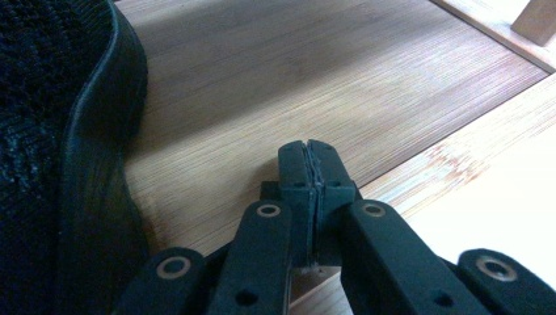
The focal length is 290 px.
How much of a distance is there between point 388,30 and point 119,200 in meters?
0.165

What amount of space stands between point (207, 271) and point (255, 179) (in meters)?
0.059

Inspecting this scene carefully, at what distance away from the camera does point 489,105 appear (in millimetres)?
136

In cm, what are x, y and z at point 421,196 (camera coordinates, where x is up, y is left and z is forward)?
(-1.5, -5.5, 10.9)

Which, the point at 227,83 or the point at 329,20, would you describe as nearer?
the point at 227,83

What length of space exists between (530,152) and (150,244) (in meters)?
0.157

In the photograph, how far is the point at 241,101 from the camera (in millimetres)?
140

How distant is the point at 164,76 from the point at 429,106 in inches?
5.31

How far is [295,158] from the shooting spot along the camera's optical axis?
0.089 meters

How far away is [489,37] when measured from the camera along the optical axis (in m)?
0.162

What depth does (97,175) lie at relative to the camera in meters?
0.085

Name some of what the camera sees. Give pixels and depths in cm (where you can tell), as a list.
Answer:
- bottom shelf board (274, 72): 15.0 cm
- black mesh shoe (59, 151)

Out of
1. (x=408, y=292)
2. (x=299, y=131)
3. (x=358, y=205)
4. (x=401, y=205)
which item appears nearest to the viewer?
(x=408, y=292)

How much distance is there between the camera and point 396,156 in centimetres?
12.2

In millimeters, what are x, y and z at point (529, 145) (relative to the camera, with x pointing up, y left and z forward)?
(6, -110, 124)

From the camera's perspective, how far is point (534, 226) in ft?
0.344

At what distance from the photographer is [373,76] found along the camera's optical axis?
148mm

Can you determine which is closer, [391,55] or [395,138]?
[395,138]
